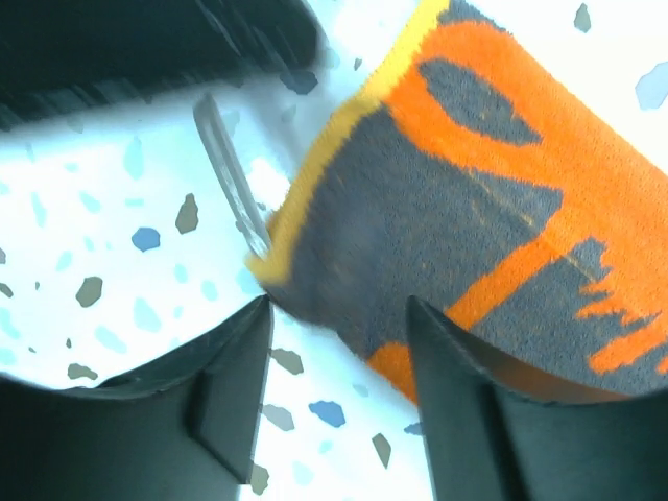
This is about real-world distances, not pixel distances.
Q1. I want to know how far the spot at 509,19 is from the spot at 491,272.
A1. 95 millimetres

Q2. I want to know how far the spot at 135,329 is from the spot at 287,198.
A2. 109 millimetres

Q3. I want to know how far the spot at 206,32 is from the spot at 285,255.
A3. 106 millimetres

